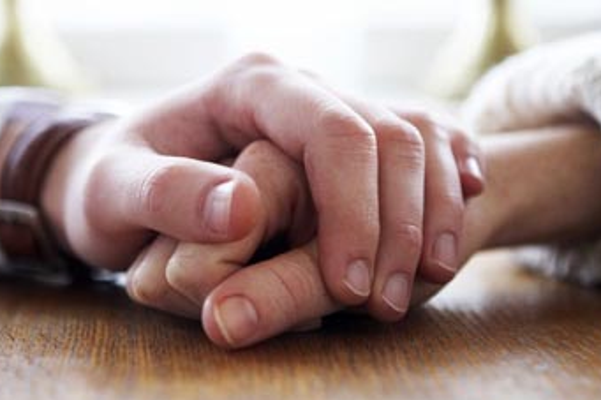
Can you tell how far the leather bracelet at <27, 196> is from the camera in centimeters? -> The depth is 50.4 cm.
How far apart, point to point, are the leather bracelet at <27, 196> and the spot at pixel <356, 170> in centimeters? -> About 14.7 cm, straight-line.
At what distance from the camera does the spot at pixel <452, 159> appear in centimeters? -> 43.6 cm or so.
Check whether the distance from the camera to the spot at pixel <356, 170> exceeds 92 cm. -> no
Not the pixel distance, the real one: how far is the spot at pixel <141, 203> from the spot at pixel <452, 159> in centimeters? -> approx 9.6 cm
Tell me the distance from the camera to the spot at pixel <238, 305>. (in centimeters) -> The camera is 38.4 cm from the spot at pixel <238, 305>.
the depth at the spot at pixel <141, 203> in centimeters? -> Somewhere near 40.6 cm.
